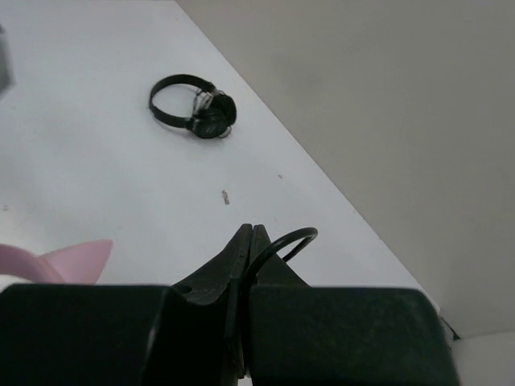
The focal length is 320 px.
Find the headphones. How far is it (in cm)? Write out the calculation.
Position in the image: (213, 117)
Opposite edges: (152, 89), (235, 121)
Size in pixels = sqrt((235 - 152)^2 + (121 - 89)^2) = 89 px
Physical size: about 18.0 cm
Depth = focal length * physical size / size in pixels = 320 * 18.0 / 89 = 64.7 cm
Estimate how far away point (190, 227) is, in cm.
54.4
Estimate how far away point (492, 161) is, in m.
0.599
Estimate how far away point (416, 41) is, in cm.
58.6
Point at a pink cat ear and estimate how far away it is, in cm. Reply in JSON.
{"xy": [79, 263], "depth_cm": 21.6}
